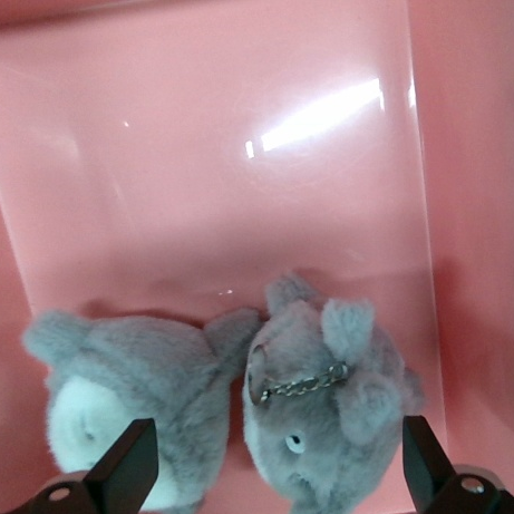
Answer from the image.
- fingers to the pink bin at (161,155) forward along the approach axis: 65 mm
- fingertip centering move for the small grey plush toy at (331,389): right: 20 mm and up: 12 mm
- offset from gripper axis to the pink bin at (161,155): left: 62 mm and up: 110 mm
